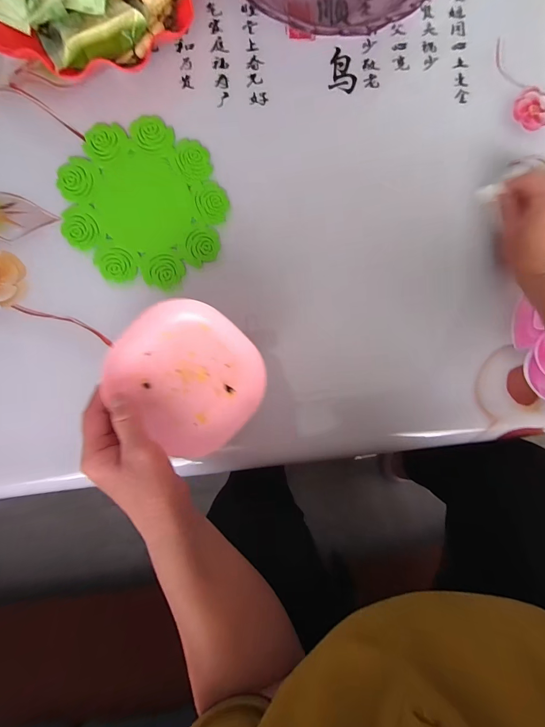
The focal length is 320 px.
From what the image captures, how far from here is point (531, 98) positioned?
371mm

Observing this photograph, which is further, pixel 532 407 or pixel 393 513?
pixel 393 513

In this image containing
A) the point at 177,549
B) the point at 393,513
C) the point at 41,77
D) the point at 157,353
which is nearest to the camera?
the point at 177,549

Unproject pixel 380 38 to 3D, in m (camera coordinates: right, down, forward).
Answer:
(0.124, -0.375, 0.354)

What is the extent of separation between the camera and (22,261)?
1.110ft

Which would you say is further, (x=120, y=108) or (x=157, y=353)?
(x=120, y=108)

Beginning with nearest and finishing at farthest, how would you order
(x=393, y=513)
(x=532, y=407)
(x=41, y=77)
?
1. (x=41, y=77)
2. (x=532, y=407)
3. (x=393, y=513)

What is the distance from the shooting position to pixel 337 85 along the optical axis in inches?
13.94

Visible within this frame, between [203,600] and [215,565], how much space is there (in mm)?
26

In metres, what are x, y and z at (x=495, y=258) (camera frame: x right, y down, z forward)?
(0.270, -0.128, 0.378)

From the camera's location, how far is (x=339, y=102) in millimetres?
355

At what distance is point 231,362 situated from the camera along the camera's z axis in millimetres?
300

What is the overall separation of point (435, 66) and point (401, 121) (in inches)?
2.91

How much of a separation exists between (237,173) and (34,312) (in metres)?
0.267

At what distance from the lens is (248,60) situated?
345mm

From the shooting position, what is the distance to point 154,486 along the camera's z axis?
10.24 inches

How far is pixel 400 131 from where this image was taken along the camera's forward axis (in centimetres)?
36.7

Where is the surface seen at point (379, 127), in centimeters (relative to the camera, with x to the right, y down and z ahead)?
(12.6, -27.8, 36.4)

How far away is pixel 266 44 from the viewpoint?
1.130 ft

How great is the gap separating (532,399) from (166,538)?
17.53 inches

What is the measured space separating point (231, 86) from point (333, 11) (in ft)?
0.479

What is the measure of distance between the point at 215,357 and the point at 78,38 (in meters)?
0.312

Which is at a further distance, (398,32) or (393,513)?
(393,513)
